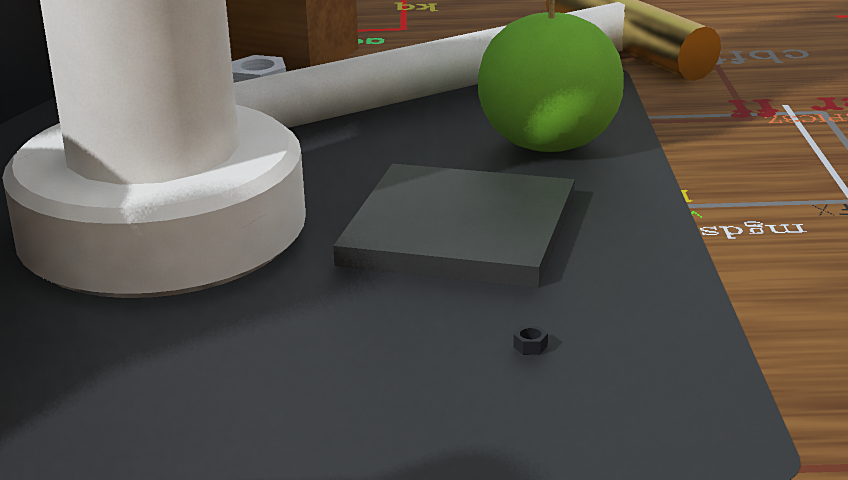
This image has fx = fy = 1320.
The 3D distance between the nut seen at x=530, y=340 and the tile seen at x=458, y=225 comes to 8.0 cm.
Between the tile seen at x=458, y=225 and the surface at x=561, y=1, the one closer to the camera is the tile seen at x=458, y=225.
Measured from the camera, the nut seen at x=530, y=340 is 41.9 cm away.
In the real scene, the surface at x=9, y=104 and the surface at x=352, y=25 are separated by 17.8 cm, point to point.
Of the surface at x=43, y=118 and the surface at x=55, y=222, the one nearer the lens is the surface at x=55, y=222.
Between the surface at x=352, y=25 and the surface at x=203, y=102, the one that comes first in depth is the surface at x=203, y=102.
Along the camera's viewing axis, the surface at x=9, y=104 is 61.5 cm out.
